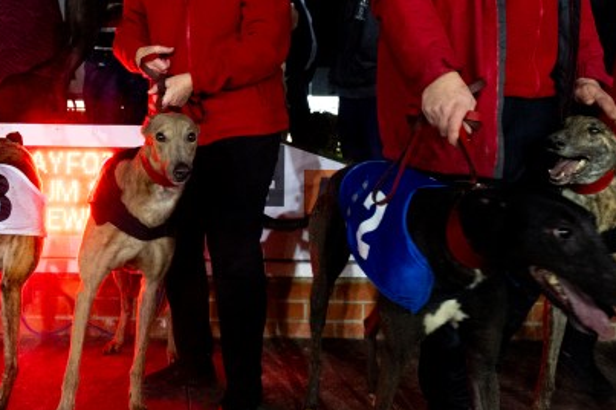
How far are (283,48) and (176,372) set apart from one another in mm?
1578

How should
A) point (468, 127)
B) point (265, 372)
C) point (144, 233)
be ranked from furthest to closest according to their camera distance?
point (265, 372) → point (144, 233) → point (468, 127)

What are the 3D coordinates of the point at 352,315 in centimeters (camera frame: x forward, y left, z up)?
(459, -23, -61)

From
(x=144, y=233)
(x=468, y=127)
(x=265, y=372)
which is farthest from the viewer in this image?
(x=265, y=372)

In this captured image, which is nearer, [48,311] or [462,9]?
[462,9]

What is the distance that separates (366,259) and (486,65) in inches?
25.1

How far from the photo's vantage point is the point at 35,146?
164 inches

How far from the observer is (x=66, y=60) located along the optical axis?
4865 mm

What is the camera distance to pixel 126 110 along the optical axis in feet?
17.1

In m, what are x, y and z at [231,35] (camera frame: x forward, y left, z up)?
(3.11, 0.30, 0.67)

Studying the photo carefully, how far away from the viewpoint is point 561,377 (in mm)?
4131

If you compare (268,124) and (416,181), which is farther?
(268,124)

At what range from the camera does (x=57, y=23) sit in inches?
183

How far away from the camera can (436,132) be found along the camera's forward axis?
2337mm

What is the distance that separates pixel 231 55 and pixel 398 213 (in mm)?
1107

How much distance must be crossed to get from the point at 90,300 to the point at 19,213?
1.51 feet

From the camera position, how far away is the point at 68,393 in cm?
308

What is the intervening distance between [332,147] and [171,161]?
3816 millimetres

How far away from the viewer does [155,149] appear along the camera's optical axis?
2.99 metres

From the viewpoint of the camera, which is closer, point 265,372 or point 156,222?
point 156,222

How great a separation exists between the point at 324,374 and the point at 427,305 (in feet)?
5.88

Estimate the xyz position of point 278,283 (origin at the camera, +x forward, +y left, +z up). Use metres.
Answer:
(4.50, 0.17, -0.43)

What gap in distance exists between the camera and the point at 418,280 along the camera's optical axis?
87.3 inches
